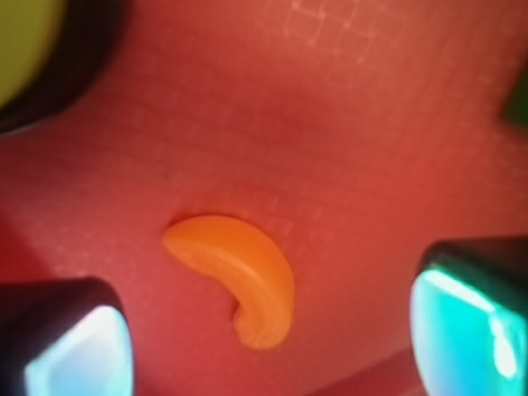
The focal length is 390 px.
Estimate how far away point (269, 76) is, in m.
0.130
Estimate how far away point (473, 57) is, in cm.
13.9
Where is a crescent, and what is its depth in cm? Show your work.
Pixel: (239, 275)
Edges: (196, 215), (289, 331)
Span in the image = √((289 − 196)² + (331 − 215)²) = 149 px
Real span ≈ 5.7 cm
Depth = focal length × real span / span in the image = 390 × 5.7 / 149 = 14.9 cm
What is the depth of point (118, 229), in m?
0.140
